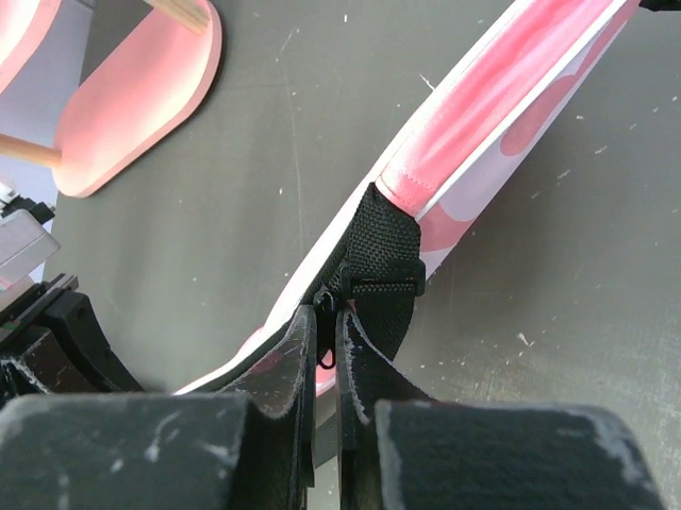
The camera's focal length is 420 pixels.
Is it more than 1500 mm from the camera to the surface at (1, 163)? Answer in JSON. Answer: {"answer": false}
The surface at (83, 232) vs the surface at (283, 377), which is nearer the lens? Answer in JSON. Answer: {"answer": "surface at (283, 377)"}
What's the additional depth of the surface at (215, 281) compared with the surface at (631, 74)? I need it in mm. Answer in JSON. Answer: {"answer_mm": 202}
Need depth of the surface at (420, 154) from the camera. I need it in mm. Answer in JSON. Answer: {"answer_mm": 146}
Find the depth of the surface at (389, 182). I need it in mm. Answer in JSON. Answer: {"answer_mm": 146}
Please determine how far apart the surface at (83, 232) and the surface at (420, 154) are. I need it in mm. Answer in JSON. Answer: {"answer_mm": 672}
